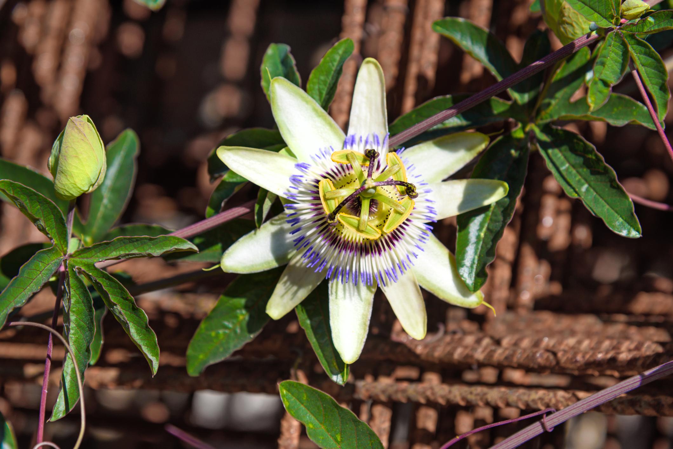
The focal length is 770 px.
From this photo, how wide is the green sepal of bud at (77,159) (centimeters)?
1.5 centimeters

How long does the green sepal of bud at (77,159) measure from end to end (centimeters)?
2.2 centimeters

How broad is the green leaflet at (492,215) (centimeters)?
1.4 centimeters

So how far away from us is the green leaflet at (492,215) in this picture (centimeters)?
21.8 centimeters

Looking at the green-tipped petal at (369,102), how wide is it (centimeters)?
0.9 centimeters

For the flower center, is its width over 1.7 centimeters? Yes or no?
yes

